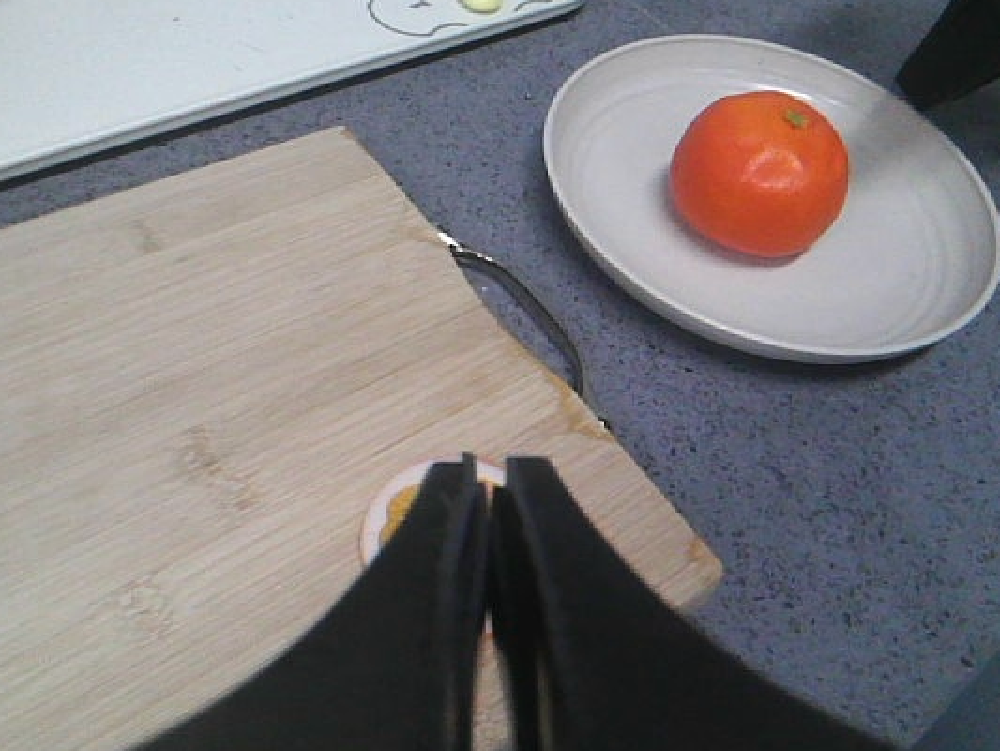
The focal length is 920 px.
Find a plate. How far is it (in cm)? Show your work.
Pixel: (901, 271)
Edge pixels: (546, 117), (997, 286)
Size in the image = sqrt((997 - 546)^2 + (286 - 117)^2) = 482 px
Actual size ≈ 19.4 cm
Distance from the camera = focal length * actual size / size in the image = 920 * 19.4 / 482 = 37.0 cm
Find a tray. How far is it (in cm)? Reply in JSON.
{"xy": [226, 30], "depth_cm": 44.7}
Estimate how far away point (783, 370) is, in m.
0.361
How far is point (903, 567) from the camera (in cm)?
31.0
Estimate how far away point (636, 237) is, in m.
0.396
